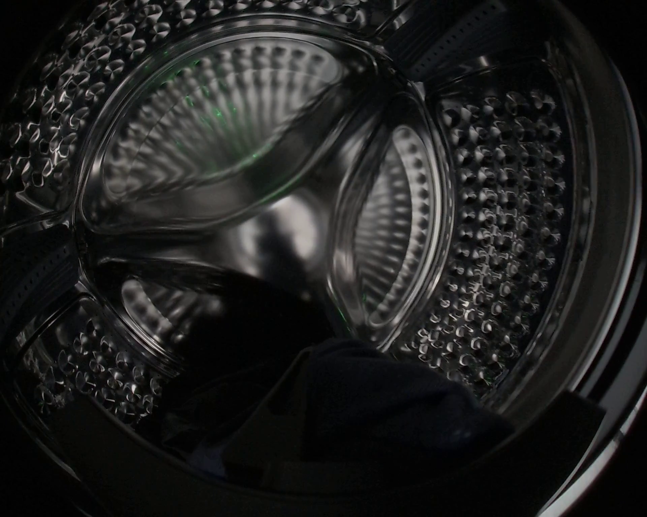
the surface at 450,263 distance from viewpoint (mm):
245
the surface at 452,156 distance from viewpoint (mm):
197
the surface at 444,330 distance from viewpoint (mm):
224
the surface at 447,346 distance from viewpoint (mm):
209
